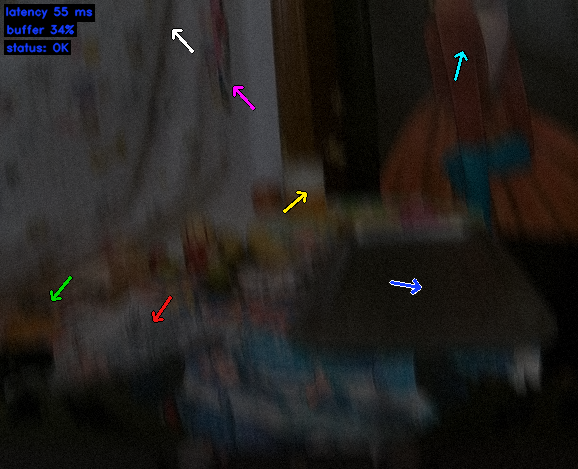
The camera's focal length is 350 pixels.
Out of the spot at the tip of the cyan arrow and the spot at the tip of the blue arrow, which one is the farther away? spot at the tip of the cyan arrow
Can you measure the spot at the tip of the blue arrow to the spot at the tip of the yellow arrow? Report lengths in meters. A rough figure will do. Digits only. 0.39
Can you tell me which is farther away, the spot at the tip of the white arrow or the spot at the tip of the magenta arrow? spot at the tip of the magenta arrow
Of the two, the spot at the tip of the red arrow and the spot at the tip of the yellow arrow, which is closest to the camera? spot at the tip of the red arrow
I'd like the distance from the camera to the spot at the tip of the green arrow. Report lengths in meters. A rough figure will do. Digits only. 0.35
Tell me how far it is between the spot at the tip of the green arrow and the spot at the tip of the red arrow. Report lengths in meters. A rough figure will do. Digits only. 0.17
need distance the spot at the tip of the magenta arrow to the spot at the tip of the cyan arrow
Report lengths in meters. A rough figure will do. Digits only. 0.58
